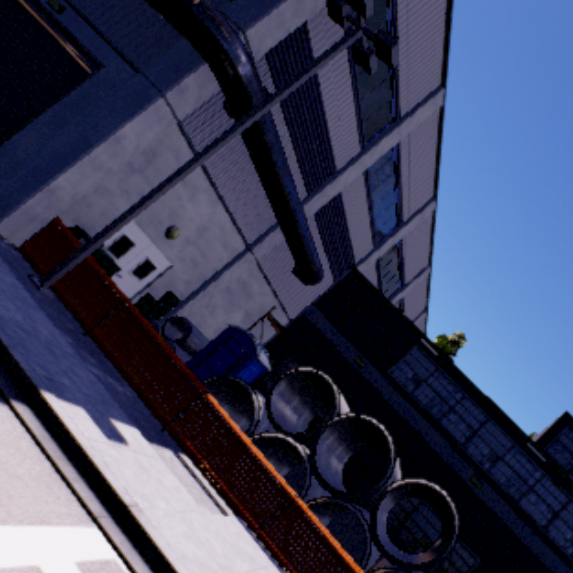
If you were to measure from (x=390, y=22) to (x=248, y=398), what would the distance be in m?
12.4

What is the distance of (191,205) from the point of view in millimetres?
19011

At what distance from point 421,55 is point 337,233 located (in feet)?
26.4

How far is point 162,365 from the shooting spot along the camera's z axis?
13.4 m

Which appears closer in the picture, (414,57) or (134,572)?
(134,572)

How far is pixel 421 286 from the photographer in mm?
40523

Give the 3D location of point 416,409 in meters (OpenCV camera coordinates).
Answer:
(4.77, 4.48, 20.41)

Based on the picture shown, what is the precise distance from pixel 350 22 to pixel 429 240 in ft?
69.1

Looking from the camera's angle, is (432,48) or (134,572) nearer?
(134,572)

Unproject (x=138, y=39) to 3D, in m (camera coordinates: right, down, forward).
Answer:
(-3.54, -6.04, 16.47)

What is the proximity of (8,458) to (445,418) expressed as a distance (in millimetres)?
16544

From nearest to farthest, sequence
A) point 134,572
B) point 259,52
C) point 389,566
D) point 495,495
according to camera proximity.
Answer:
point 134,572 → point 389,566 → point 259,52 → point 495,495

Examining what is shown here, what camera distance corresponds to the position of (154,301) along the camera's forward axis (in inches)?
819

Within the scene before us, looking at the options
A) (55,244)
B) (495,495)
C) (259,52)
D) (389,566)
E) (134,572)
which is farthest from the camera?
(495,495)

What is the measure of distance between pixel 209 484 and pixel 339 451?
5535 millimetres

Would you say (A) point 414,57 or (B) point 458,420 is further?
(A) point 414,57

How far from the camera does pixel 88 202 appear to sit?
16357 mm

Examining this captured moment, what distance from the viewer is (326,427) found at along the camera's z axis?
1367cm

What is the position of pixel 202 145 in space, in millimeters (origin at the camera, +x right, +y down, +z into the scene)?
(-2188, -3788, 17604)

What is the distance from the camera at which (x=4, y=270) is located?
12.1 meters

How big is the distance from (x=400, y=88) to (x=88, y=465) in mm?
18594

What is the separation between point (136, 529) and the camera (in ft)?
23.1

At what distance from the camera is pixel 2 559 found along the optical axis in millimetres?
4889
